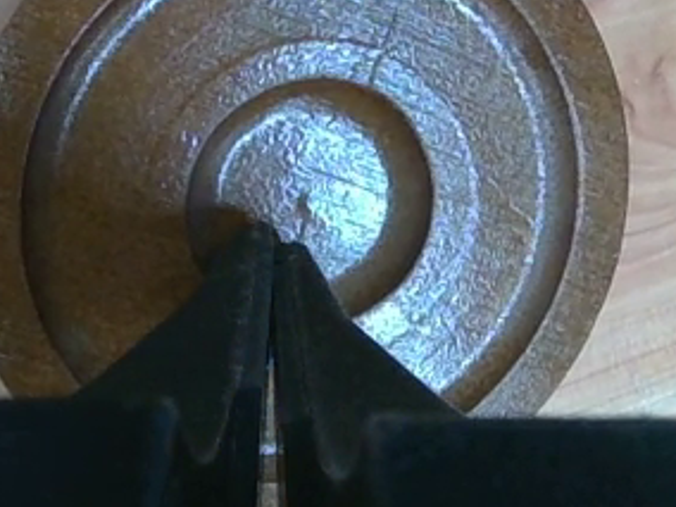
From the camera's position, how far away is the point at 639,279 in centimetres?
18.3

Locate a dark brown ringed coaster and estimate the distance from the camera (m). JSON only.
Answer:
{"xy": [296, 120], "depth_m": 0.143}

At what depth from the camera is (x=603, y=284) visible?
0.165m

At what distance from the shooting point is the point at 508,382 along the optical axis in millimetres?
165

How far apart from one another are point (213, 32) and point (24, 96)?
0.029 meters

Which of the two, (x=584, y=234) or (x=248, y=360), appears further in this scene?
(x=584, y=234)

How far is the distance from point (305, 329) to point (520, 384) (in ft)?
0.242

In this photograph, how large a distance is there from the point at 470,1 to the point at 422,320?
5.2 centimetres

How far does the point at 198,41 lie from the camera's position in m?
0.136

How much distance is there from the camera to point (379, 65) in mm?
144

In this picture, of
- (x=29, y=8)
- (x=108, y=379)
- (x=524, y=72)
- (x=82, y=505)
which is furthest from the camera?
(x=524, y=72)

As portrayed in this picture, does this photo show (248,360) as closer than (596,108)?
Yes

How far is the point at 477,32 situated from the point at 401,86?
15 millimetres

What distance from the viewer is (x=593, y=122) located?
0.517ft

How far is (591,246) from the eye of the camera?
163 mm

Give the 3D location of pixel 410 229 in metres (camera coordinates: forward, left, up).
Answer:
(0.153, -0.012, 0.004)

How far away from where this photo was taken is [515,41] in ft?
0.490

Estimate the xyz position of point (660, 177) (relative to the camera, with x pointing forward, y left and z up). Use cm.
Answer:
(17.8, -6.0, 1.5)
